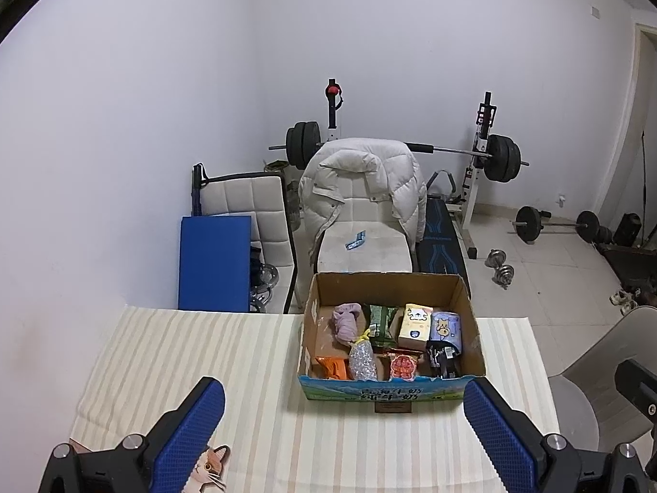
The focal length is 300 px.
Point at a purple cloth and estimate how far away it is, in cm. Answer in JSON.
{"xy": [344, 316], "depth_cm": 61.8}
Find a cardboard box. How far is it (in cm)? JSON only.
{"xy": [445, 293], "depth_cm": 64.5}
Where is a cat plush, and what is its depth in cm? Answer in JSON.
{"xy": [208, 471], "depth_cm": 43.6}
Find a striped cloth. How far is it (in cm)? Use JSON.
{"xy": [304, 460], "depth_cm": 46.3}
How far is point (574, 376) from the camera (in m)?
0.764
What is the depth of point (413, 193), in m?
1.263
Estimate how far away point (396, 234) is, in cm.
134.6
